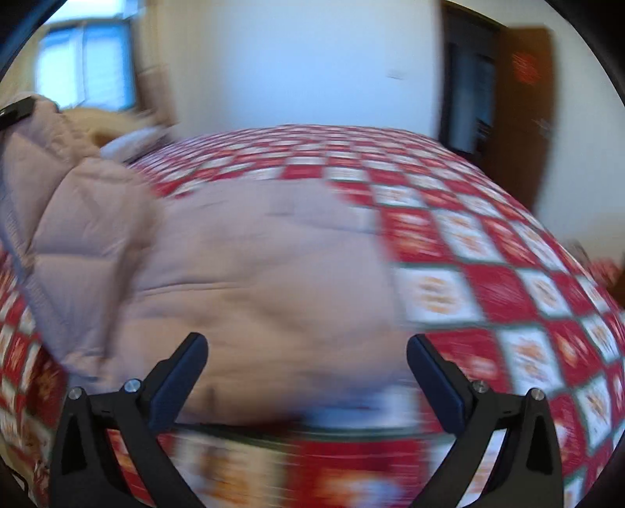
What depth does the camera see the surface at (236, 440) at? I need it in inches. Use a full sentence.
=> The surface at (236, 440) appears at a camera distance of 5.1 inches.
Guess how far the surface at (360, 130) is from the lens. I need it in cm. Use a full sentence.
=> In camera coordinates, the surface at (360, 130) has a depth of 104.7 centimetres.
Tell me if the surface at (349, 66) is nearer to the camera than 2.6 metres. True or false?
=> true
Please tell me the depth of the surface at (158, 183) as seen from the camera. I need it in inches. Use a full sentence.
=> The surface at (158, 183) is at a depth of 22.2 inches.
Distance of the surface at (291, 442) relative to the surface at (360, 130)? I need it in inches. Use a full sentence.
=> The distance of the surface at (360, 130) from the surface at (291, 442) is about 49.3 inches.
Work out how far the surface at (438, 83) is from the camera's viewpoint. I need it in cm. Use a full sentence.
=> From the viewpoint of this photo, the surface at (438, 83) is 146.9 centimetres away.
